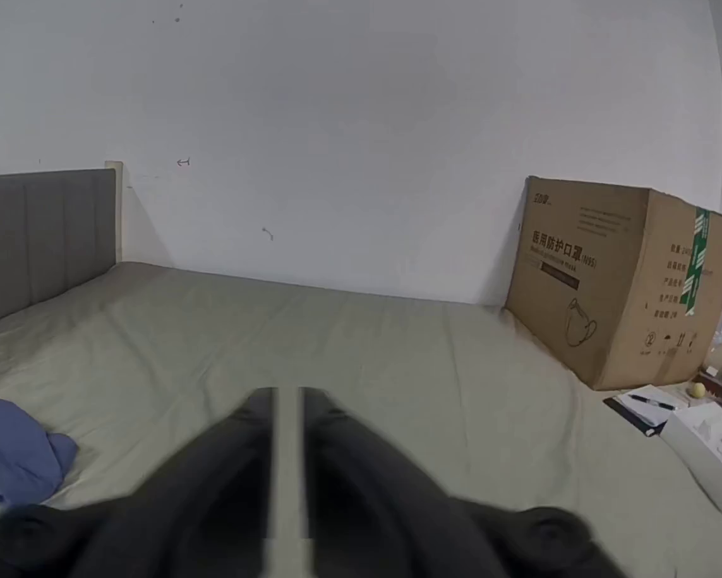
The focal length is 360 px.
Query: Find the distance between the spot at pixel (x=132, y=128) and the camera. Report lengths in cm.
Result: About 104.3 cm.
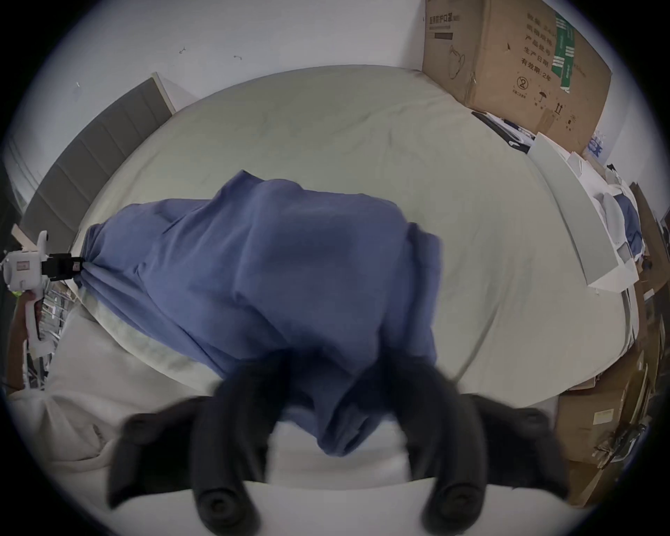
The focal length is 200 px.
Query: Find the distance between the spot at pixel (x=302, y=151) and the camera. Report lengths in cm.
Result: About 21.9 cm.
